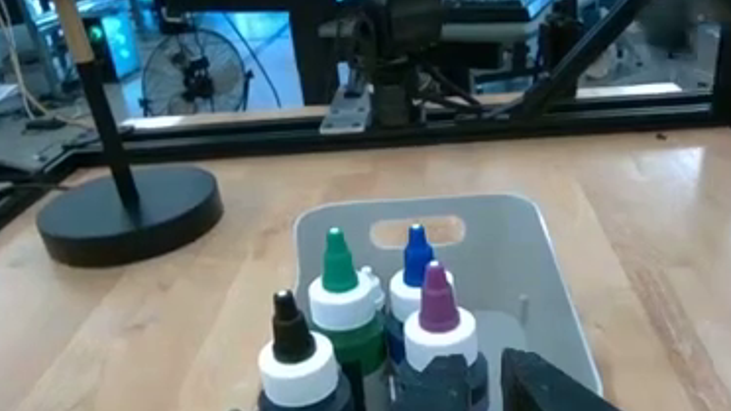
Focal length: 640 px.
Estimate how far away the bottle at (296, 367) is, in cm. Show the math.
True span ≈ 2.8 cm
Opposite edges: (260, 370), (336, 365)
Apparent span = √((336 - 260)² + (370 - 365)²) = 76 px
Depth = focal length × true span / apparent span = 640 × 2.8 / 76 = 23.6 cm
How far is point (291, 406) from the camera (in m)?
0.235
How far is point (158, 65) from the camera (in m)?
3.314
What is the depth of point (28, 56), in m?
4.197
